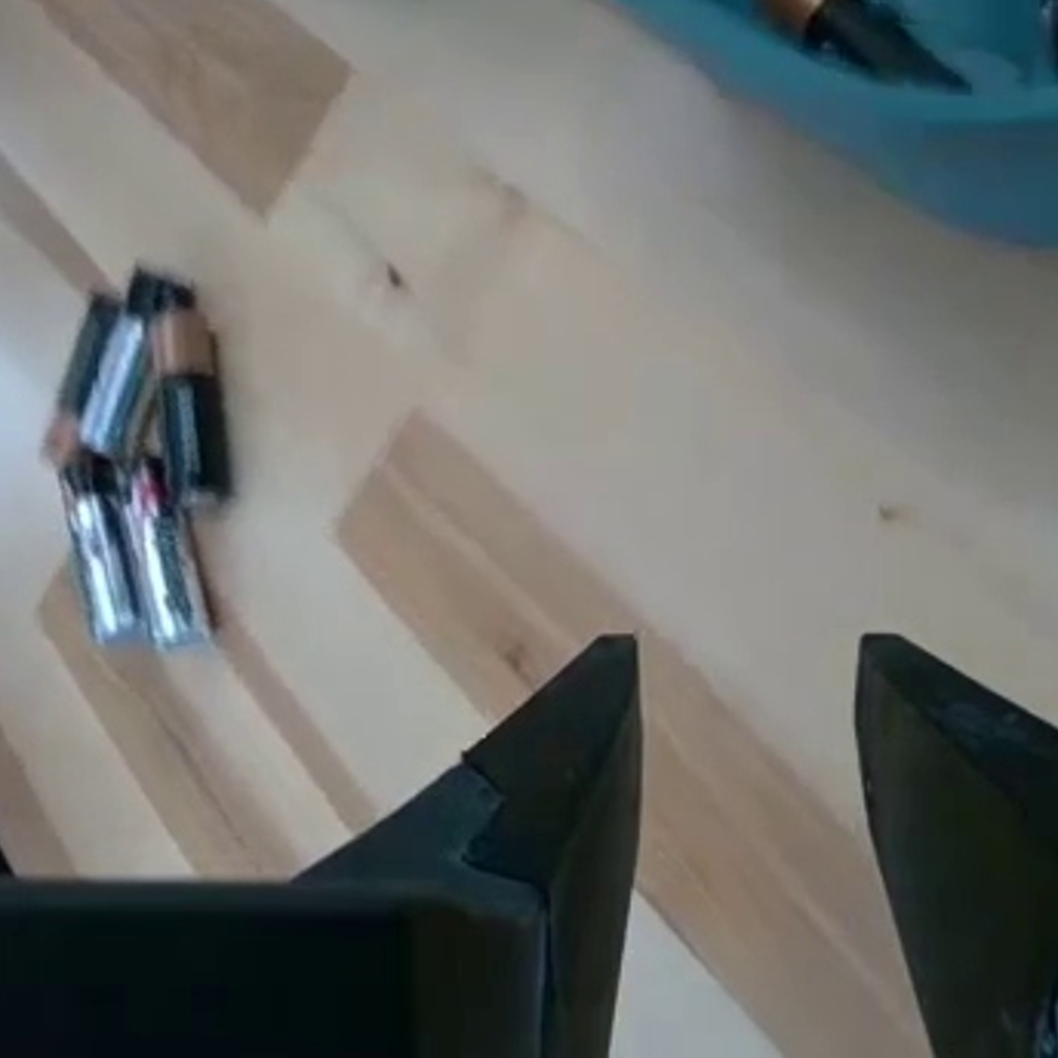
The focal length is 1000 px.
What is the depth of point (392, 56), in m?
0.243
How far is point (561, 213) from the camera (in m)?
0.214
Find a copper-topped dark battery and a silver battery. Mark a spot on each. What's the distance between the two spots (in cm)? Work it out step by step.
Copper-topped dark battery: at (158, 293), depth ≈ 25.8 cm
Silver battery: at (124, 379), depth ≈ 25.7 cm
Offset across the image ≈ 2.4 cm
Depth offset = 25.8 - 25.7 = 0.1 cm
Straight-line distance = √(offset across the image² + depth offset²) = √(2.4² + 0.1²) = 2.4 cm
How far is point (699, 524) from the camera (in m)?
0.190
